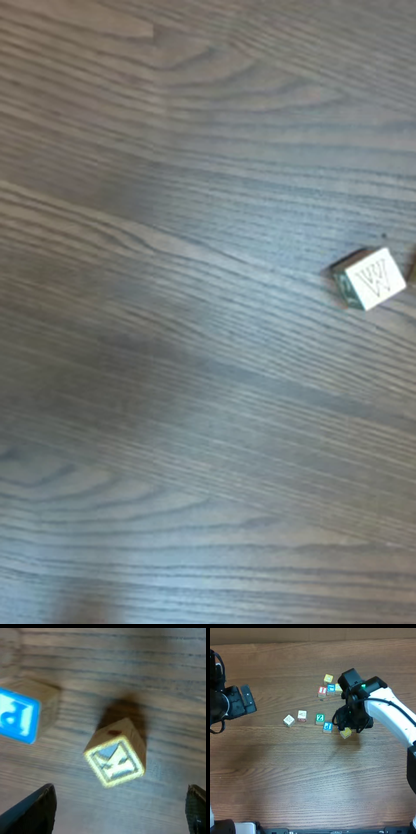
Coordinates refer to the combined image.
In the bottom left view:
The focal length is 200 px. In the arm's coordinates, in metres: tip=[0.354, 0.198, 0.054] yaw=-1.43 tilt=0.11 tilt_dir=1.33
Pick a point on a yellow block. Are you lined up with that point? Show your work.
Yellow block: at (116, 756)
Going straight down, the gripper lands at: (124, 762)
Offset right in the picture ≈ -0.006 m
Offset up in the picture ≈ 0.004 m
Picture right, in the arm's axes = (cos(yaw), sin(yaw)) = (cos(-1.43), sin(-1.43)) = (0.140, -0.990)
Picture up, in the arm's axes = (-sin(yaw), cos(yaw)) = (0.990, 0.140)
Move = offset right * picture right + offset up * picture up = -0.006 * (0.140, -0.990) + 0.004 * (0.990, 0.140) = (0.003, 0.006) m
Goal = tip + move = (0.354, 0.198) + (0.003, 0.006) = (0.357, 0.204) m
Distance to move = sqrt(0.003^2 + 0.006^2) = 0.007 m
Lined up (within 0.02 m)? 0.007 < 0.02, so yes
